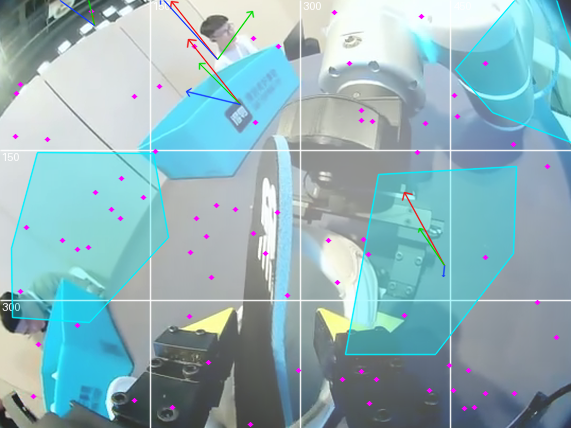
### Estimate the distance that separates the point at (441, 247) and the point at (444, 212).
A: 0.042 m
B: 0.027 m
A

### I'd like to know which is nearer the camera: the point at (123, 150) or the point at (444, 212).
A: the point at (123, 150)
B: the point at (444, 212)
B

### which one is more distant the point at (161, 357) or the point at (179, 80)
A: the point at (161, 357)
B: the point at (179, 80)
B

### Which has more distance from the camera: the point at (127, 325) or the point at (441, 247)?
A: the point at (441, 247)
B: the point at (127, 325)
B

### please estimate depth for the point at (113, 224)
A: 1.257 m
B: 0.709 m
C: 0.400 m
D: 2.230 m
A

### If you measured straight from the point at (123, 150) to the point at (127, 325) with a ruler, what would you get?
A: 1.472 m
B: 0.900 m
A

